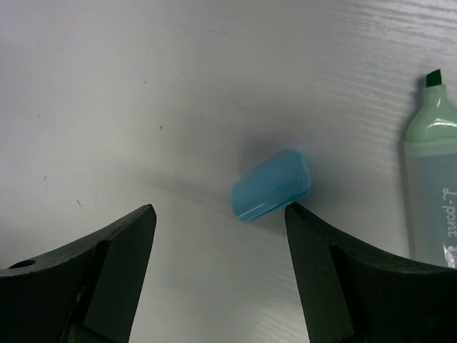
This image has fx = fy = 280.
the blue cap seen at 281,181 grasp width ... 2.4 centimeters
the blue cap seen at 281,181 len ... 4.6 centimeters
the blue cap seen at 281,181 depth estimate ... 14.3 centimeters
